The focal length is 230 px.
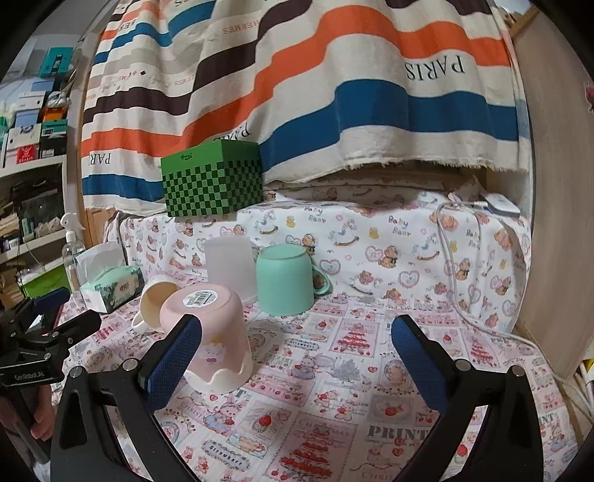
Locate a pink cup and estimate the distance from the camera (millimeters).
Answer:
(212, 336), 168 millimeters

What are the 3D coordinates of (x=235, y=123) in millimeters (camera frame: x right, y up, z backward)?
(-141, 289, -450)

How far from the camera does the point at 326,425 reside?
0.152m

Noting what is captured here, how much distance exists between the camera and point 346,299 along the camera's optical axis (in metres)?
0.364

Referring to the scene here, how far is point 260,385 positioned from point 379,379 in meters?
0.123

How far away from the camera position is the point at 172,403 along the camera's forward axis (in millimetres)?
164

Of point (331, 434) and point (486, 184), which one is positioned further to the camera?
point (486, 184)

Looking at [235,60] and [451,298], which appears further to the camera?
[235,60]

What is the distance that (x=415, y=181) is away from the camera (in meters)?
0.396

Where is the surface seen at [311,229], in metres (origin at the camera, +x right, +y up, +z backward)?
(0.022, 0.032, -0.362)

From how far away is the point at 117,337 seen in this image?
251 millimetres

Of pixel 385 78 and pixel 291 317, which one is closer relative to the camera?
pixel 385 78

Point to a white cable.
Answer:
(451, 267)

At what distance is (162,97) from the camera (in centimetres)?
43.5

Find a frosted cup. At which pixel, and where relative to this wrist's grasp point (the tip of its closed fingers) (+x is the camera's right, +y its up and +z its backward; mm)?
(230,267), offset (-110, 8, -235)

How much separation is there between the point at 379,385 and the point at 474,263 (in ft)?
0.817

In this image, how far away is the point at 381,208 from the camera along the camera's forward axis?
1.076ft

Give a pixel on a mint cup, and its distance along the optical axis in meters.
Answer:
(286,280), 0.316 meters

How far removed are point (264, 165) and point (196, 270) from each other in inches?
10.70

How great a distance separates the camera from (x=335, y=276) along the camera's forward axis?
1.223 ft

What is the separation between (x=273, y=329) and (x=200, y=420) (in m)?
0.165

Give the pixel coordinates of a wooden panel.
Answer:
[553, 223]
